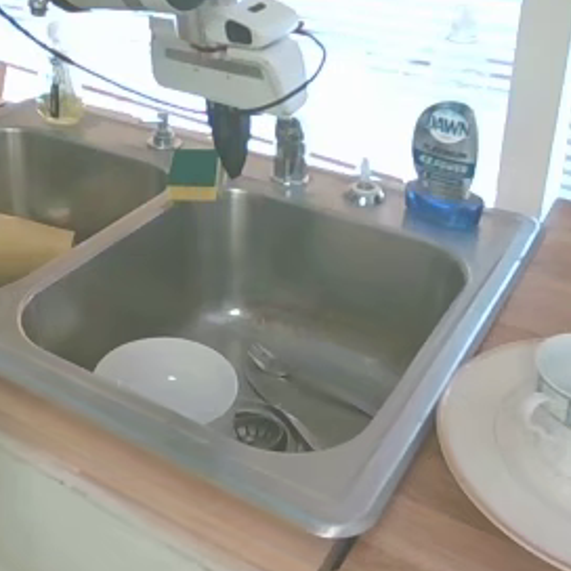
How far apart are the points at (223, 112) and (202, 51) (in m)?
0.080
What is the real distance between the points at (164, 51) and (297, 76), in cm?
17.0
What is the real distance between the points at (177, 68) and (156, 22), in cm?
5.9
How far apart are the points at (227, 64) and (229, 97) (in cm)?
3.7
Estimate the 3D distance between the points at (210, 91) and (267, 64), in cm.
10.4
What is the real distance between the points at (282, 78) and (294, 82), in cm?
1.9
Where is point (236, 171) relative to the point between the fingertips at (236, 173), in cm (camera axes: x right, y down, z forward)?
-0.1, -0.2, -1.4
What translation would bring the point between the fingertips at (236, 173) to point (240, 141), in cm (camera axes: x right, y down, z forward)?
0.3, -3.4, -3.3
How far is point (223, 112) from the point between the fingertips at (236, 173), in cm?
8.3
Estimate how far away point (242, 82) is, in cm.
83.7
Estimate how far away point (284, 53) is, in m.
0.800
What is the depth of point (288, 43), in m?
0.809
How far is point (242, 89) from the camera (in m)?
0.841
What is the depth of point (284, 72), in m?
0.798
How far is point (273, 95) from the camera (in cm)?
81.0
